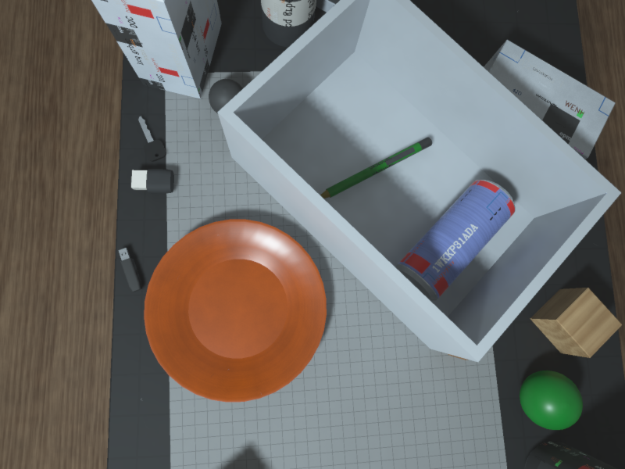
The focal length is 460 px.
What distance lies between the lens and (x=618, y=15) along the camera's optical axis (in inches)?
65.13

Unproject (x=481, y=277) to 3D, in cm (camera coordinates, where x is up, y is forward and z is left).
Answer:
(-4.8, 50.3, -18.6)

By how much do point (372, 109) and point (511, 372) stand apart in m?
0.329

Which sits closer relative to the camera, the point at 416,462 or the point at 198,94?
the point at 416,462

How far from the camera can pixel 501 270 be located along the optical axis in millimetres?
471

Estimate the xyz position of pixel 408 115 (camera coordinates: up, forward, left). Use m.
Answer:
(0.137, 0.527, -0.111)

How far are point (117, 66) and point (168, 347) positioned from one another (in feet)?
4.335

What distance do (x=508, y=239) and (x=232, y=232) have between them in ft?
1.001

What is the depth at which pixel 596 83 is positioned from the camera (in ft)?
5.266

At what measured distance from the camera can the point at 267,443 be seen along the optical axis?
1.521 ft

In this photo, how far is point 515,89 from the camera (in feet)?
1.542

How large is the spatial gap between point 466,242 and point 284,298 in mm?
194

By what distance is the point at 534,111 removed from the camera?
0.468m

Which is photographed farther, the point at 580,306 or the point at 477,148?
the point at 477,148

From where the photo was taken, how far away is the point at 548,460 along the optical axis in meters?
0.448

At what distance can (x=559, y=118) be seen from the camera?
1.537ft

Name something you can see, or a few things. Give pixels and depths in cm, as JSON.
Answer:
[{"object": "can", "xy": [457, 238], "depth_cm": 45.4}, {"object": "ball", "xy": [551, 400], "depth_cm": 43.9}, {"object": "pen", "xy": [376, 168], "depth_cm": 50.3}, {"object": "plug", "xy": [153, 180], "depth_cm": 47.8}]

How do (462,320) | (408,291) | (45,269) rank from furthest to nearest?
(45,269) > (462,320) > (408,291)
